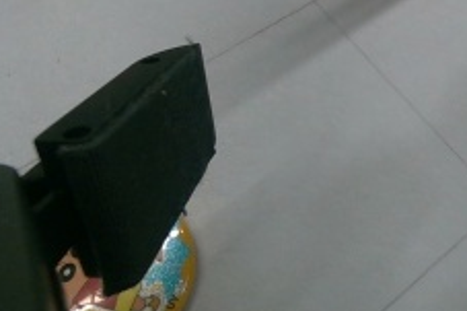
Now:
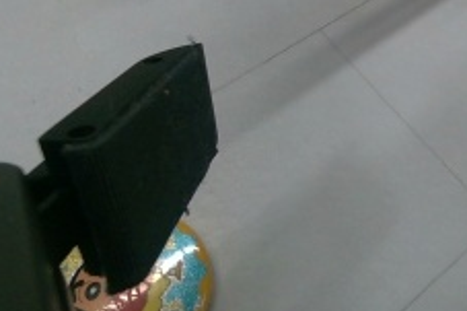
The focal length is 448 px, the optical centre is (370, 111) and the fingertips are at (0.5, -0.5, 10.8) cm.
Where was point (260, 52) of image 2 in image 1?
[251, 23]
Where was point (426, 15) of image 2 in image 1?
out of view
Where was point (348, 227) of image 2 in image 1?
[343, 208]
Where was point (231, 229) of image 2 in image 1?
[217, 209]
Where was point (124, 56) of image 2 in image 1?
[107, 27]
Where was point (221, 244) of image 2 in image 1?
[205, 224]
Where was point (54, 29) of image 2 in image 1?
out of view
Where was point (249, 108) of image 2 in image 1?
[239, 81]
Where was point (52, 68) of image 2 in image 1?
[30, 39]
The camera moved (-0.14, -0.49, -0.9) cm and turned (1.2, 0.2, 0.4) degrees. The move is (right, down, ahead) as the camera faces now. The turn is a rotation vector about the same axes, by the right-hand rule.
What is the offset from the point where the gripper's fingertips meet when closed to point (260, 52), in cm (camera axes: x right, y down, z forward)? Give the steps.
In image 1: (251, 23)
Lens distortion: small
Without the rotation = (251, 23) rotated by (-1.2, -0.2, -0.4) degrees = (249, 33)
Parallax in y = 33 - 52 = -19 px
Pixels from centre = 33 - 111 = -78 px
Depth = (focal length × move down - pixels from centre × move ahead) / parallax = (448 × (-0.49) - (-78) × (-0.9)) / (-19) = (-219.52 - 70.2) / (-19) = -289.72 / (-19) = 15.2 cm
Right of the camera = (x - centre x) × depth / focal length = (260 - 370) × 15.2 / 448 = -3.7 cm
Down from the camera = (y - centre y) × depth / focal length = (52 - 111) × 15.2 / 448 = -2.0 cm
Offset = (right, down, depth) - fingertips = (-3.7, -2.0, 15.2) - (0.5, -0.5, 10.8) = (-4.2, -1.5, 4.4) cm
Between the fingers? no
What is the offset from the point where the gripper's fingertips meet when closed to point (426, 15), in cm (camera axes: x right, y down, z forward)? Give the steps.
In image 1: out of view, so can't triangulate
Depth by eye ≈ 17.7 cm
Right of the camera = (x - centre x) × depth / focal length = (426 - 370) × 17.7 / 448 = 2.2 cm
Down from the camera = (y - centre y) × depth / focal length = (15 - 111) × 17.7 / 448 = -3.8 cm
Offset = (right, down, depth) - fingertips = (2.2, -3.8, 17.7) - (0.5, -0.5, 10.8) = (1.7, -3.3, 6.9) cm
Between the fingers? no
